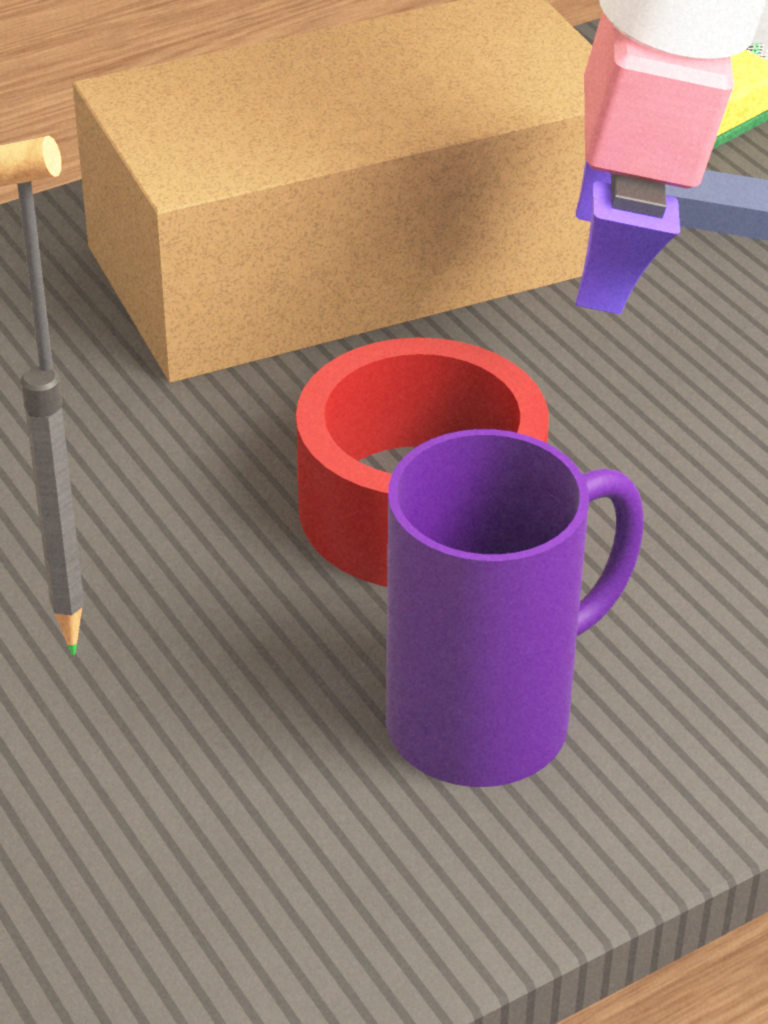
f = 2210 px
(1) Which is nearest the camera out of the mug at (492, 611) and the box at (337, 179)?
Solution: The mug.
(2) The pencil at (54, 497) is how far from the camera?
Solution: 24 in.
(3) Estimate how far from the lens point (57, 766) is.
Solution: 31 in.
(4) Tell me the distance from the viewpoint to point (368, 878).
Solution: 29 in.
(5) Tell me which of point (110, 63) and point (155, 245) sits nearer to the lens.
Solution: Point (155, 245).
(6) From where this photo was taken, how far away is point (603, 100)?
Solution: 31 in.
